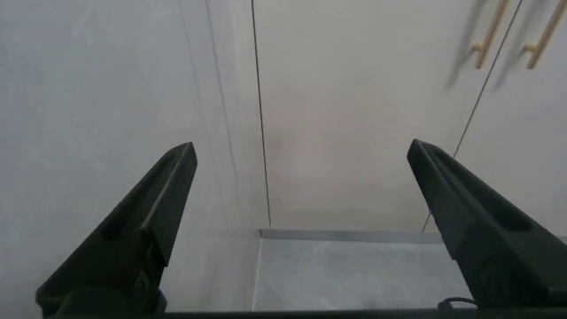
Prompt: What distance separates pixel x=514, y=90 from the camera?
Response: 425 millimetres, roughly.

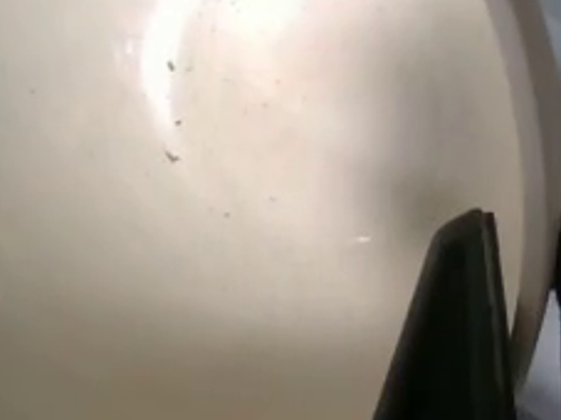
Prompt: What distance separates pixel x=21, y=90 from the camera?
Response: 220 millimetres, roughly.

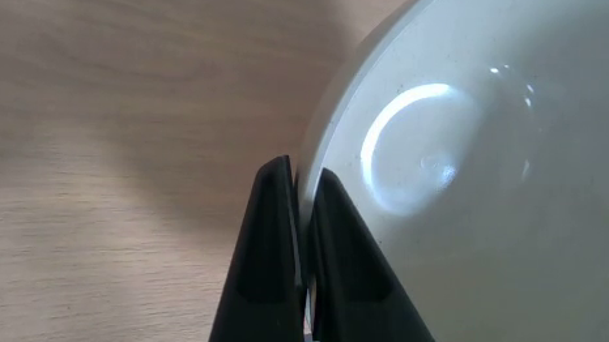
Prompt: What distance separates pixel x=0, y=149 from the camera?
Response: 106 millimetres, roughly.

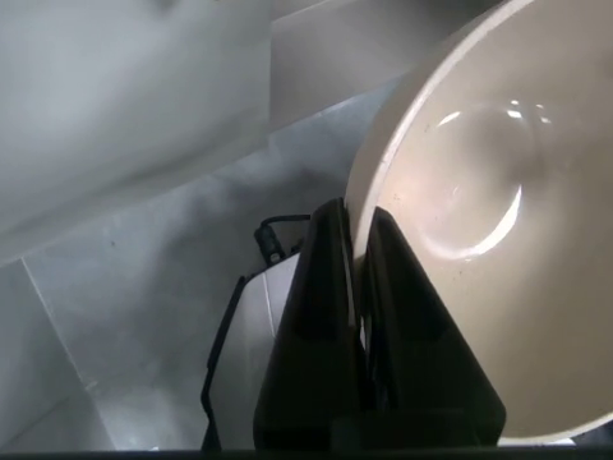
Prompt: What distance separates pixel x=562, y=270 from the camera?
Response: 188 millimetres, roughly.

